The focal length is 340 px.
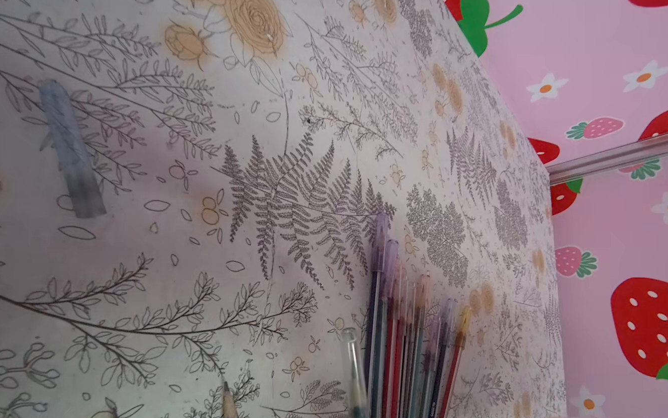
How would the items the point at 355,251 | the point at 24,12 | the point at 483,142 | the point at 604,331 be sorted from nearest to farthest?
the point at 24,12 → the point at 355,251 → the point at 483,142 → the point at 604,331

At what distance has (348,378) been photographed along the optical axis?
21.3cm

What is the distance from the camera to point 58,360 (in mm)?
124

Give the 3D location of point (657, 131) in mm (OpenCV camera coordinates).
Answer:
(631, -140, 637)

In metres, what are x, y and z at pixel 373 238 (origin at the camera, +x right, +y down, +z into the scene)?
(0.031, 0.023, 0.264)

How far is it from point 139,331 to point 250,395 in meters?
0.062

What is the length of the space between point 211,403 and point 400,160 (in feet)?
0.772

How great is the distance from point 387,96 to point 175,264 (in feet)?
0.770

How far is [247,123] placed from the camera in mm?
206

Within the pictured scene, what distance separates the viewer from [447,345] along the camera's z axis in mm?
302

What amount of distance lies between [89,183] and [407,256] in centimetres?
22.7

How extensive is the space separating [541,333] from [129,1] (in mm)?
637

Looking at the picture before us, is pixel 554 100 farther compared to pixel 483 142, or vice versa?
pixel 554 100

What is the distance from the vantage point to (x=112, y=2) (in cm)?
17.0

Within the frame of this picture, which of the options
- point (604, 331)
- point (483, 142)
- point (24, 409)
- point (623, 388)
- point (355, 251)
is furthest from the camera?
point (604, 331)

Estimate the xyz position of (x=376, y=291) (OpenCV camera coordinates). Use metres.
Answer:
(0.032, 0.059, 0.246)

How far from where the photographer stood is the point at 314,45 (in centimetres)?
26.2

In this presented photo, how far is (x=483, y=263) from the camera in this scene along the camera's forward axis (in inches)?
15.98

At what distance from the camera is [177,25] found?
0.190 m

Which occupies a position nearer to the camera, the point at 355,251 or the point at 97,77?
the point at 97,77

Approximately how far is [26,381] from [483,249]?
0.422 m

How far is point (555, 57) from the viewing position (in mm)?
537

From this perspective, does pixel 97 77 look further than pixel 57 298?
Yes
